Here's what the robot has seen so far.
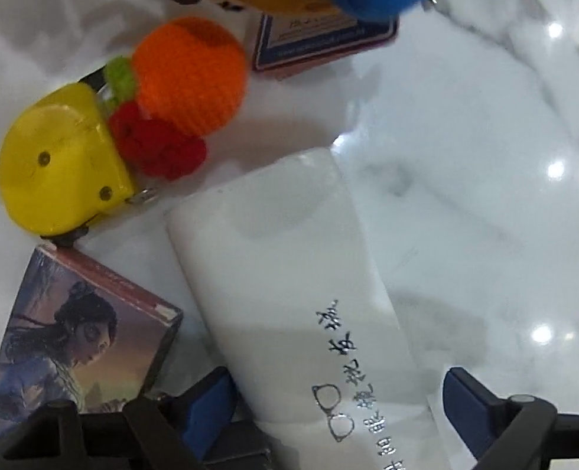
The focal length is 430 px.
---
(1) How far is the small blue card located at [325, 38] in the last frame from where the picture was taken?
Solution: 126 millimetres.
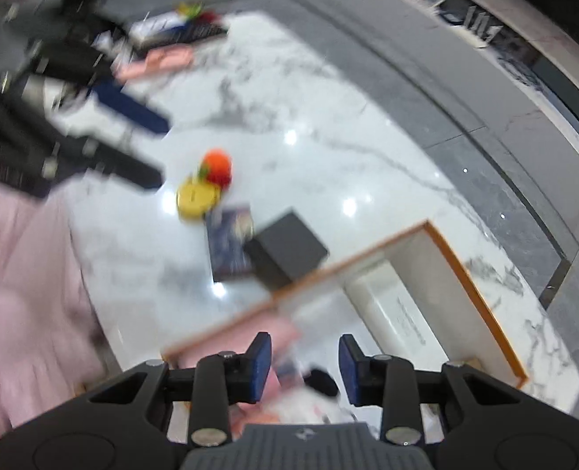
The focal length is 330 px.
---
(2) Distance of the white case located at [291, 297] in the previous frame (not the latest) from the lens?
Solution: 117 millimetres.
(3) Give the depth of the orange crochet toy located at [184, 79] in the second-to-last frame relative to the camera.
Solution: 123 millimetres.
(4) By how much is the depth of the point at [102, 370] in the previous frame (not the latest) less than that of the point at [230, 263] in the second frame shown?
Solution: 234 millimetres.
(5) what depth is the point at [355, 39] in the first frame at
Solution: 120 millimetres.
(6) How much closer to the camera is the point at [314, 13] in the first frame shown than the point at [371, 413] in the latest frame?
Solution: 236 millimetres.
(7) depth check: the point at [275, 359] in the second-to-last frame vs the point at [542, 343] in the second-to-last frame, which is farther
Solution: The point at [542, 343] in the second-to-last frame.
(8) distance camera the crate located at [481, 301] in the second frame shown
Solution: 295 millimetres.
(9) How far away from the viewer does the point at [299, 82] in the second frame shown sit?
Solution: 592 millimetres.
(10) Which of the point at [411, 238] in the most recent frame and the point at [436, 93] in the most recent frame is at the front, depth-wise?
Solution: The point at [411, 238] in the most recent frame.
